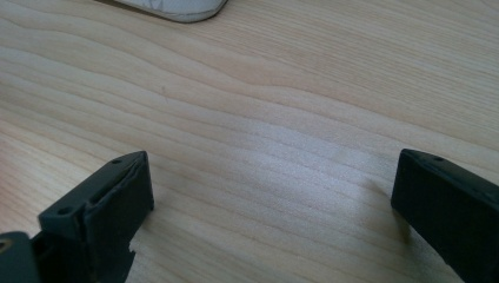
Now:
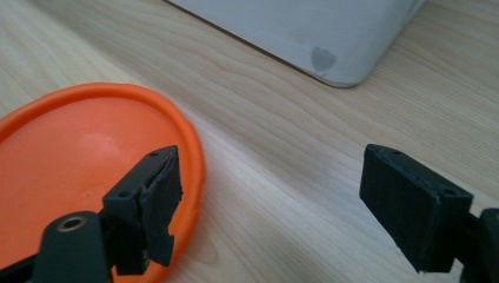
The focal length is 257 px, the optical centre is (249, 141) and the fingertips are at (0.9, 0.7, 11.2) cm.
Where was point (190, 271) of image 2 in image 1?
out of view
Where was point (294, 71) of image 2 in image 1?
[131, 12]
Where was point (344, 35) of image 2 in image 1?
out of view
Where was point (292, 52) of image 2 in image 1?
out of view
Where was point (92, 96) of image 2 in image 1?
out of view
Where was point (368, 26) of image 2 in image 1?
out of view
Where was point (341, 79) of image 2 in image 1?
[188, 8]
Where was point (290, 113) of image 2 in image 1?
[122, 68]
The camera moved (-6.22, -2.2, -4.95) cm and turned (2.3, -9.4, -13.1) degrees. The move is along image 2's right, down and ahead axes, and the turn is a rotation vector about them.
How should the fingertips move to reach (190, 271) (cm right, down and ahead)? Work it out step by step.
In image 1: out of view, so can't triangulate
Estimated depth ≈ 13.8 cm
Right of the camera = (x − centre x) × depth ÷ focal length = (190 − 249) × 13.8 ÷ 257 = -3.2 cm
Down from the camera = (y − centre y) × depth ÷ focal length = (271 − 141) × 13.8 ÷ 257 = 7.0 cm
Offset = (right, down, depth) − fingertips = (-3.2, 7.0, 13.8) − (0.9, 0.7, 11.2) = (-4.1, 6.3, 2.6) cm
If I closed now, would that point be between the fingertips? no
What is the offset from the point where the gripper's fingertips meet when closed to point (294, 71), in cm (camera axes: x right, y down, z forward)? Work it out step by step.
In image 1: (131, 12)
Lens distortion: small
Corrected for the turn = (131, 12) rotated by (-2.3, 9.4, 13.1) degrees = (209, 13)
Parallax in x = 209 − 294 = -85 px
Pixels from centre = 209 − 249 = -40 px
Depth = (focal length × move right − pixels from centre × move ahead) ÷ parallax = (257 × (-6.22) − (-40) × (-4.95)) ÷ (-85) = (-1598.54 − 198) ÷ (-85) = -1796.54 ÷ (-85) = 21.1 cm
Right of the camera = (x − centre x) × depth ÷ focal length = (294 − 249) × 21.1 ÷ 257 = 3.7 cm
Down from the camera = (y − centre y) × depth ÷ focal length = (71 − 141) × 21.1 ÷ 257 = -5.7 cm
Offset = (right, down, depth) − fingertips = (3.7, -5.7, 21.1) − (0.9, 0.7, 11.2) = (2.8, -6.4, 9.9) cm
If I closed now, would that point be between the fingertips? no
